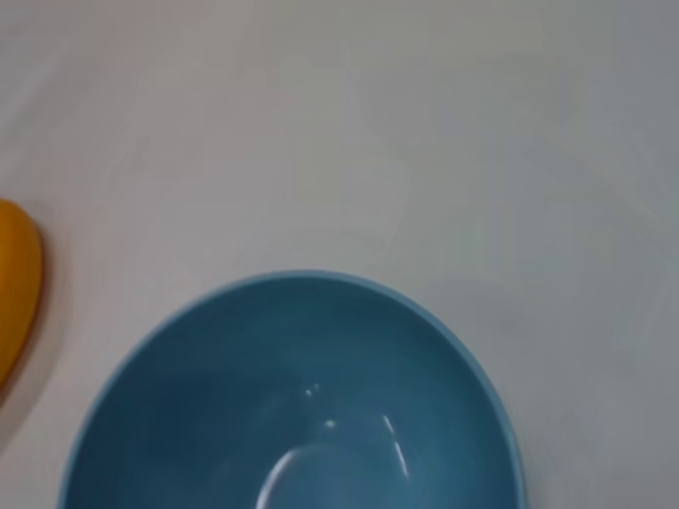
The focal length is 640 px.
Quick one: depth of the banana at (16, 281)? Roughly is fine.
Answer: 12 in
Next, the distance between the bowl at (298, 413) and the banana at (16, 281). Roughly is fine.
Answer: 6 in
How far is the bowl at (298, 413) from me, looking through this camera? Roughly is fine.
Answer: 10 in
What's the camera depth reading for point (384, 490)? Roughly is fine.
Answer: 9 in
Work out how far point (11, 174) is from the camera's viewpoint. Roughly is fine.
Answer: 14 in
